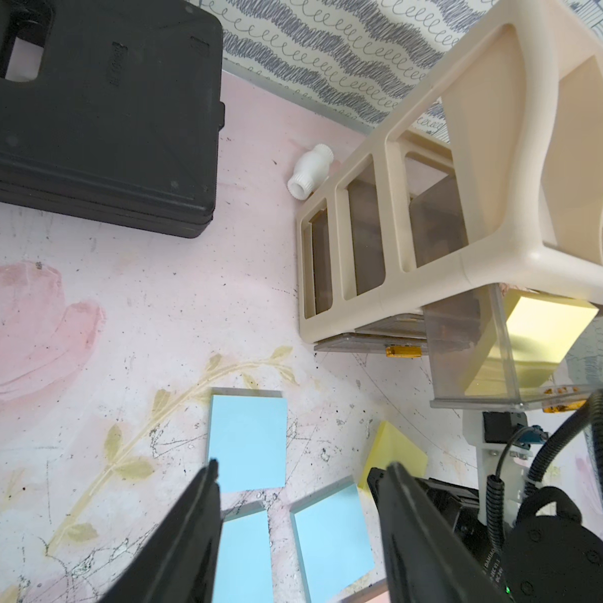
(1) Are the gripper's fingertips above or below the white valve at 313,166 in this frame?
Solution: In the frame, the gripper's fingertips are below the white valve at 313,166.
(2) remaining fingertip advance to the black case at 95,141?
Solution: Depth-wise, along the approach, the black case at 95,141 lies in front of the fingers by 23 cm.
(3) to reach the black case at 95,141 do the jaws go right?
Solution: no
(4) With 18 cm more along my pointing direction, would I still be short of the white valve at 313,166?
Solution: yes
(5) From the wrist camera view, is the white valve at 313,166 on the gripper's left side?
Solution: no
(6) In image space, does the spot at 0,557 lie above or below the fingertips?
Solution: The spot at 0,557 appears below the fingertips in the picture.
